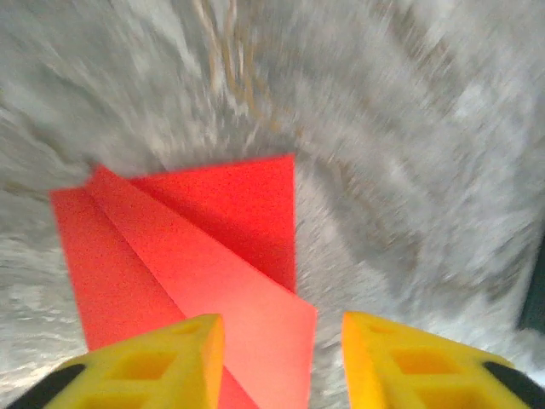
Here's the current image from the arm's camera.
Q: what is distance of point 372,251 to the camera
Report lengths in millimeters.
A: Roughly 216 millimeters from the viewpoint.
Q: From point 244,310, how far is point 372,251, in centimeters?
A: I get 10.4 centimeters.
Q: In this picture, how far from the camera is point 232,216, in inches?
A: Roughly 5.8 inches.
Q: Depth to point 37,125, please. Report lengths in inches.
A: 4.0 inches from the camera.
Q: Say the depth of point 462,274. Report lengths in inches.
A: It's roughly 11.9 inches from the lens.
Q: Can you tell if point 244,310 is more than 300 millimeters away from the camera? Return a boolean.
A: false
